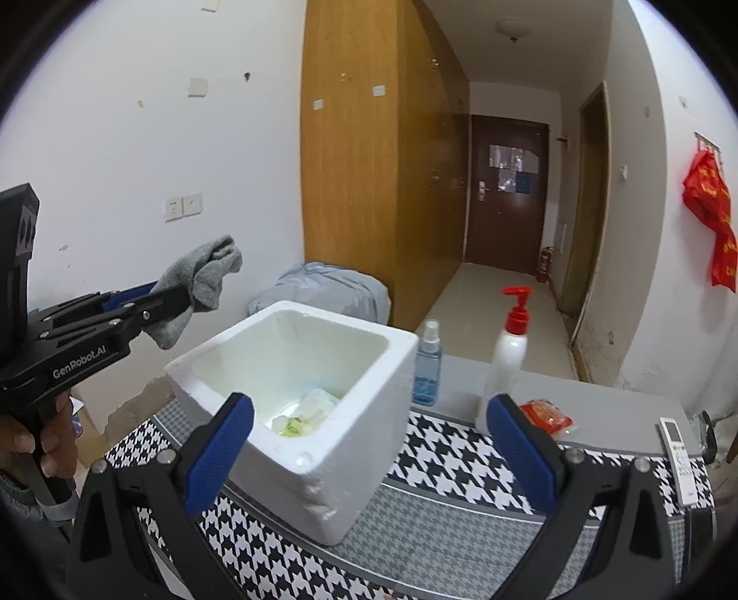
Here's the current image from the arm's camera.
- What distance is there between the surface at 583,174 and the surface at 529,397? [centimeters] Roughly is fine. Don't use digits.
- Two hundred forty-seven centimetres.
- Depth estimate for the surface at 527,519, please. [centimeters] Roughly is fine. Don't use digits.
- Twenty-one centimetres.
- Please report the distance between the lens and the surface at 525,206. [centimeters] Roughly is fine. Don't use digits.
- Two hundred ninety-seven centimetres.
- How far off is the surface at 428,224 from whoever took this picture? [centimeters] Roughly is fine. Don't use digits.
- One hundred eighty-three centimetres.
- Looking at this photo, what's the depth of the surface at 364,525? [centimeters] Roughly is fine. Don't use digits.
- Twenty-three centimetres.
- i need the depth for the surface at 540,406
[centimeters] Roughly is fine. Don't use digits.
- Thirty-four centimetres.
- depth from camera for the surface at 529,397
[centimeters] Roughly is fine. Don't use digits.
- Thirty-eight centimetres.
